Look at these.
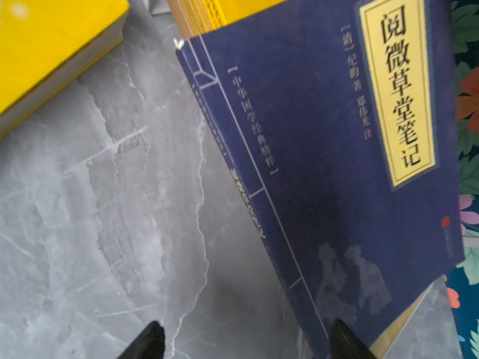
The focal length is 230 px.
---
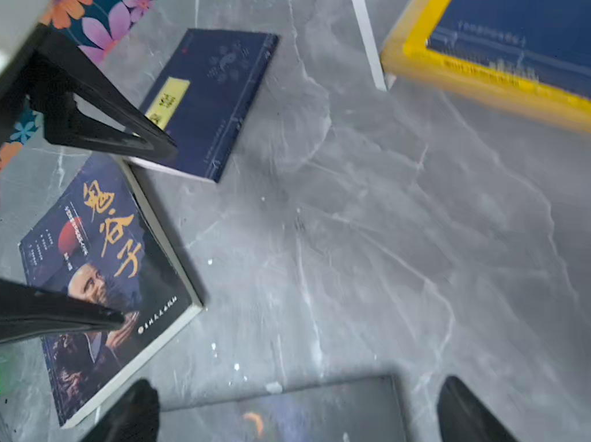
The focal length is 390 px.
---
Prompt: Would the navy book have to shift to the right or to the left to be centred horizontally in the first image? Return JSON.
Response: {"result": "left"}

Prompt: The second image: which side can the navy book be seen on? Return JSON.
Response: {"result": "left"}

